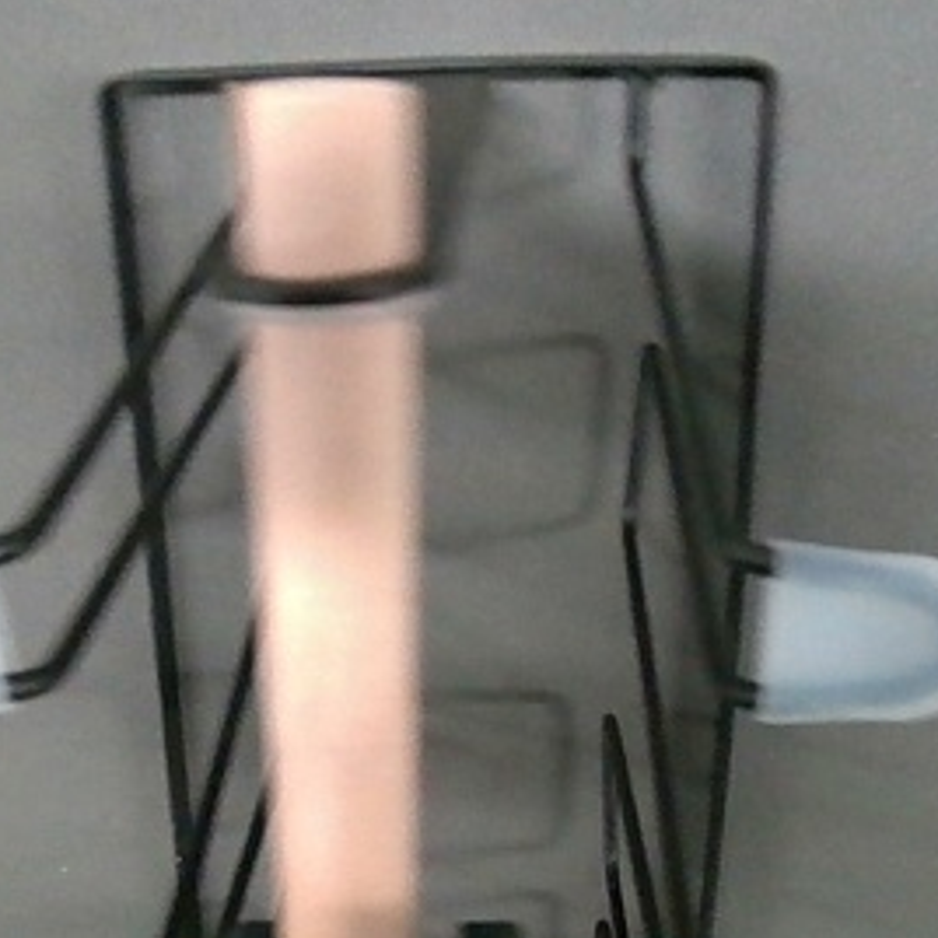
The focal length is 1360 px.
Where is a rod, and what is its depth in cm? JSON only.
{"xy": [330, 572], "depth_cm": 12.8}
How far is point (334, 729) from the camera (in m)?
0.132
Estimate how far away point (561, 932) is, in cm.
34.8
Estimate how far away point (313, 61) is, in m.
0.268
